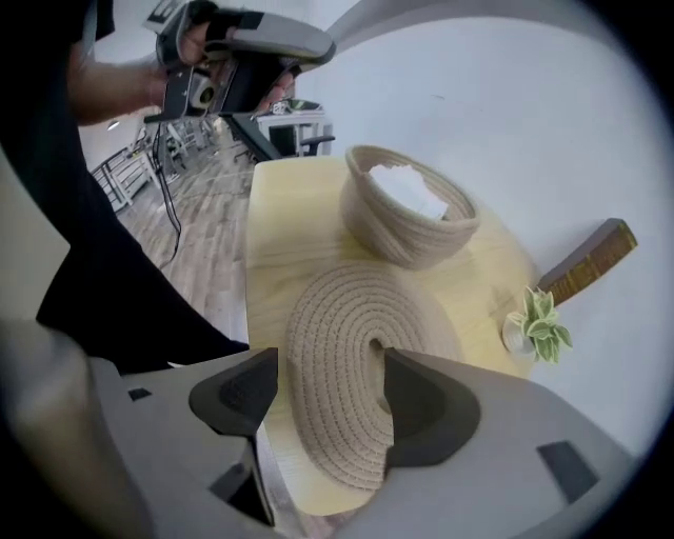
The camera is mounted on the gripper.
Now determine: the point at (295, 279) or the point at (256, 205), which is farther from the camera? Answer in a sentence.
Between the point at (256, 205) and the point at (295, 279), the one that lies farther from the camera is the point at (256, 205).
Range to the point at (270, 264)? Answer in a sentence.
The estimated depth of the point at (270, 264) from the camera is 18.5 centimetres.
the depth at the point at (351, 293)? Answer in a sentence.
The point at (351, 293) sits 16.6 centimetres from the camera.
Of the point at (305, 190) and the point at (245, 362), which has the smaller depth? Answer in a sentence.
Between the point at (305, 190) and the point at (245, 362), the one closer to the camera is the point at (245, 362).
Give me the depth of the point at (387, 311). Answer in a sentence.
The point at (387, 311) sits 15.9 centimetres from the camera.
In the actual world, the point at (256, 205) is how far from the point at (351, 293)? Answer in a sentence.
distance from the point at (256, 205) to the point at (351, 293) is roughly 21.8 centimetres
